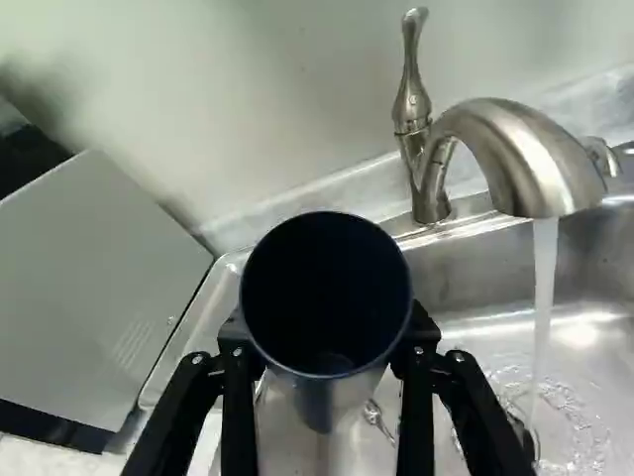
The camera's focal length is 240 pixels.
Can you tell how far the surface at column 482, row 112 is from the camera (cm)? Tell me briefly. The camera is 15 cm from the surface at column 482, row 112.
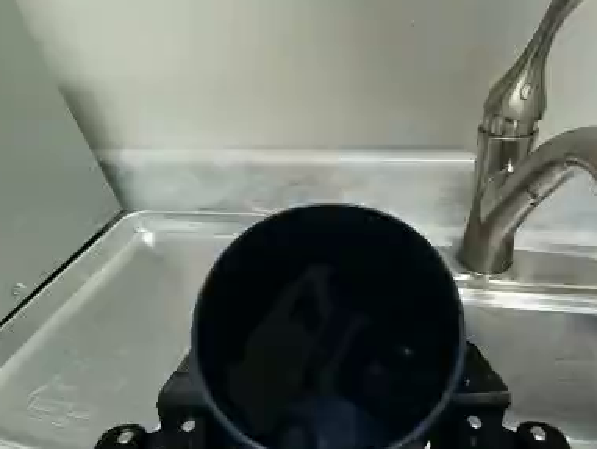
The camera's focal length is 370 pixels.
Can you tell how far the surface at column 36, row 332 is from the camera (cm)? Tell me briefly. The camera is 43 cm from the surface at column 36, row 332.
